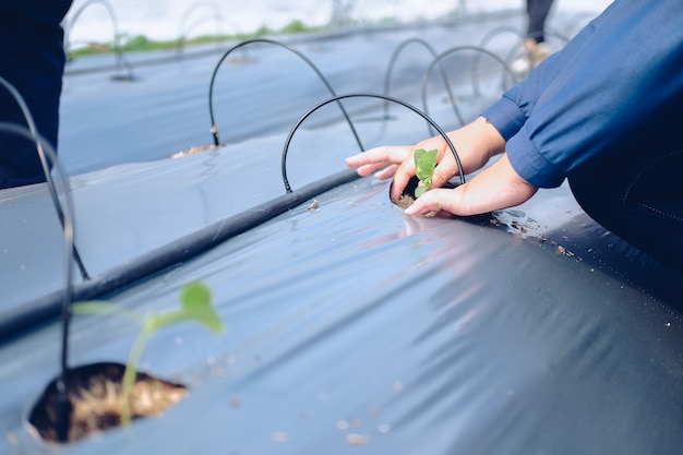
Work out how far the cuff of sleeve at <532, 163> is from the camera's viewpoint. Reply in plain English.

Approximately 5.3 feet.

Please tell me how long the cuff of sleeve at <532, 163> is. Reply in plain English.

Roughly 0.4 feet.

